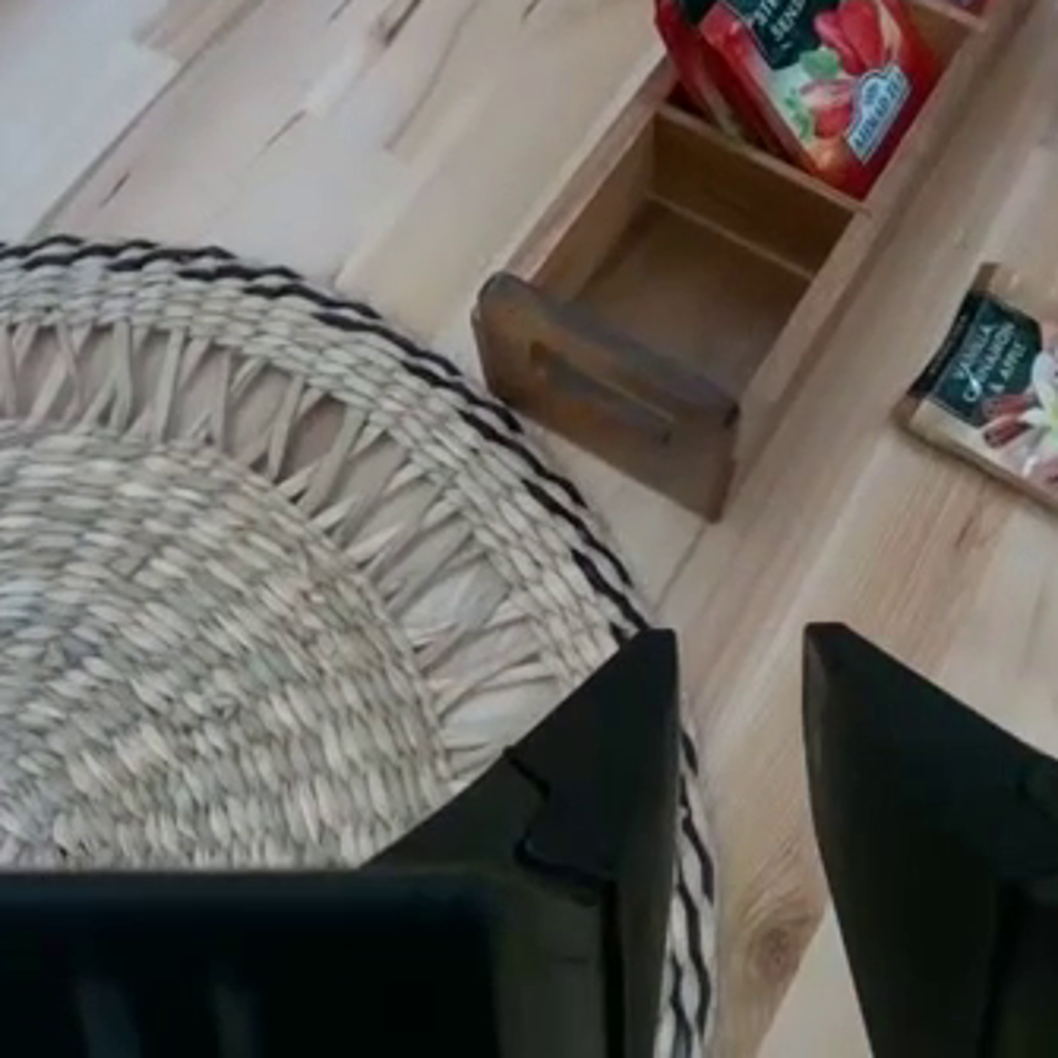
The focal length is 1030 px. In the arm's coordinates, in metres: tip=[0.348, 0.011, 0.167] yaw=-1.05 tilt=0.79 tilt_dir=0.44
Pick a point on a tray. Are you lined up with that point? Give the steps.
Tray: at (658, 311)
Spot straight below the gripper: (641, 848)
Gap right in the image ≈ 0.003 m
Gap up in the image ≈ 0.152 m
Image right, in the arm's axes = (cos(yaw), sin(yaw)) = (cos(-1.05), sin(-1.05)) = (0.498, -0.867)
Image up, in the arm's axes = (-sin(yaw), cos(yaw)) = (0.867, 0.498)
Move = gap right × image right + gap up × image up = 0.003 × (0.498, -0.867) + 0.152 × (0.867, 0.498) = (0.133, 0.073) m
Target = tip + move = (0.348, 0.011) + (0.133, 0.073) = (0.481, 0.084) m
Distance to move = √(0.133² + 0.073²) = 0.152 m
Lined up (within 0.02 m)? 0.152 ≥ 0.02, so no
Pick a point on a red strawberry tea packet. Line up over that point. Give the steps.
Red strawberry tea packet: at (813, 36)
Spot straight below the gripper: (641, 848)
Gap right in the image ≈ 0.041 m
Gap up in the image ≈ 0.204 m
Image right, in the arm's axes = (cos(yaw), sin(yaw)) = (cos(-1.05), sin(-1.05)) = (0.498, -0.867)
Image up, in the arm's axes = (-sin(yaw), cos(yaw)) = (0.867, 0.498)
Move = gap right × image right + gap up × image up = 0.041 × (0.498, -0.867) + 0.204 × (0.867, 0.498) = (0.197, 0.066) m
Target = tip + move = (0.348, 0.011) + (0.197, 0.066) = (0.545, 0.077) m
Distance to move = √(0.197² + 0.066²) = 0.208 m
Already lined up (within 0.02 m)? 0.208 ≥ 0.02, so no
